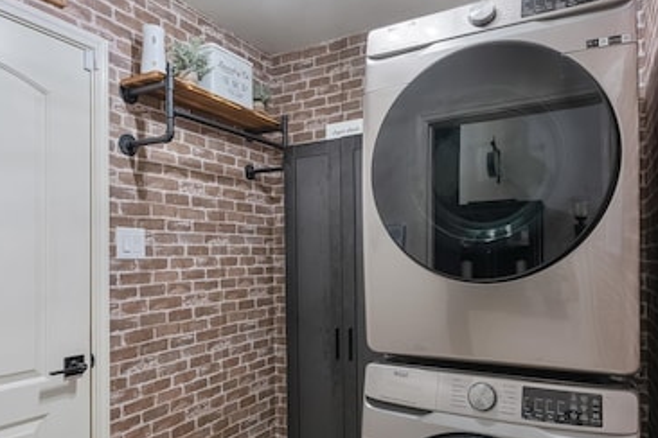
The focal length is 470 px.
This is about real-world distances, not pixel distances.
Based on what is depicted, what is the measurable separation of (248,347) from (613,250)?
6.88 ft

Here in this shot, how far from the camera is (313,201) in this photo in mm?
2248

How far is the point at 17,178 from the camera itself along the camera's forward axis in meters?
1.75

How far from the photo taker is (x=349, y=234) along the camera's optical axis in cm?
213

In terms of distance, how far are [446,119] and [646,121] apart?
3.80 feet

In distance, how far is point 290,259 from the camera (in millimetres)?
2298

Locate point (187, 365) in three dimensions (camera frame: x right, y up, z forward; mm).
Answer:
(-706, -747, 2322)

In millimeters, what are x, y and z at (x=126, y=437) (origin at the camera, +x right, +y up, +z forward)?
(-889, -971, 2016)

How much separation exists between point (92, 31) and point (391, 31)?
135 centimetres

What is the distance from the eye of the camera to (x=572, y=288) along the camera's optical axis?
3.75ft

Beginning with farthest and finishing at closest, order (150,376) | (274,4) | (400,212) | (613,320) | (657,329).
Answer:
1. (274,4)
2. (150,376)
3. (657,329)
4. (400,212)
5. (613,320)

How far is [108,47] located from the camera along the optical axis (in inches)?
84.3

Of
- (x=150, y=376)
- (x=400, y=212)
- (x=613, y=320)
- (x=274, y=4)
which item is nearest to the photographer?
(x=613, y=320)

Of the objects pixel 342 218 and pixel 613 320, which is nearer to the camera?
pixel 613 320

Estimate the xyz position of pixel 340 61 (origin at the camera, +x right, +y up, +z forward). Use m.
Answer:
(0.08, 0.93, 2.94)

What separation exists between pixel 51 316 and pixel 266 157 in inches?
61.6

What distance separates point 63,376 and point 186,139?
1.23 metres

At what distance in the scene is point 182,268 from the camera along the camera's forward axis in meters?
2.35

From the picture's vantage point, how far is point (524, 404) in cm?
115

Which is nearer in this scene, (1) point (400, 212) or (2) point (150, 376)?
(1) point (400, 212)

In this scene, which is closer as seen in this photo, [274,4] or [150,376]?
[150,376]

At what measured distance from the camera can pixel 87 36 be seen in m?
2.05

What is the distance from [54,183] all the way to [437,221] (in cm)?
146
